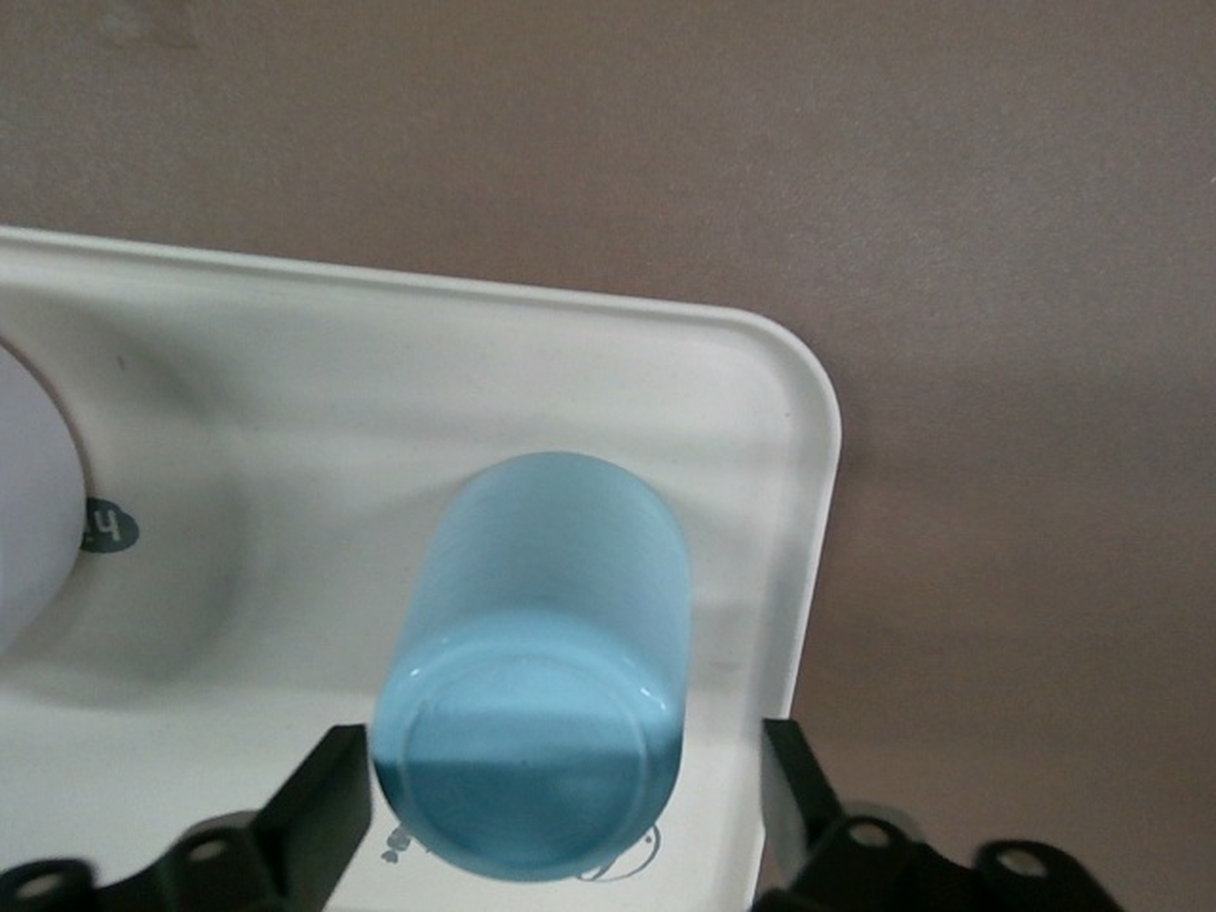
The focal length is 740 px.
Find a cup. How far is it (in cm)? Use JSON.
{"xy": [542, 648], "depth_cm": 12.6}
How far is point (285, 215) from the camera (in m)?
0.185
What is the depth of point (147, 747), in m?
0.219
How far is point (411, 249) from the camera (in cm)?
18.8
